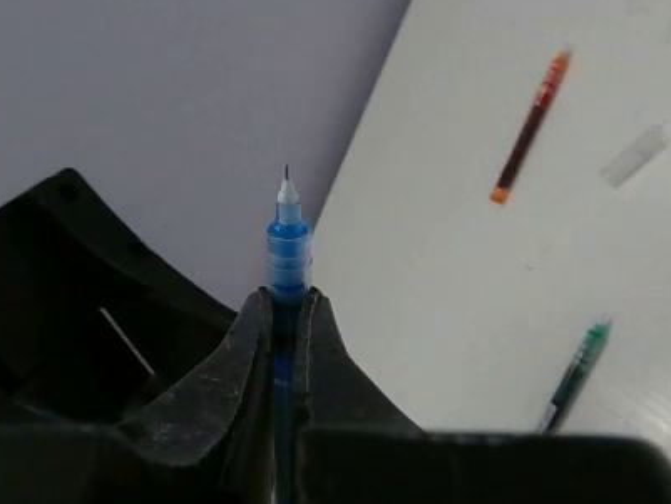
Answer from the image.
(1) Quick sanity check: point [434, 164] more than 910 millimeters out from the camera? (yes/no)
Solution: no
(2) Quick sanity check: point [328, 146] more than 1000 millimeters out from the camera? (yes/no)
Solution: no
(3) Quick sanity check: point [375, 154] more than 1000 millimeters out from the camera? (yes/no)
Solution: no
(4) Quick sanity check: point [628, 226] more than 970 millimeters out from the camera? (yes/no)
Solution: no
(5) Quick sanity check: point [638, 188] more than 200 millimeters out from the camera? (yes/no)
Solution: yes
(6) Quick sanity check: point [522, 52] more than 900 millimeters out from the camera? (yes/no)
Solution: no
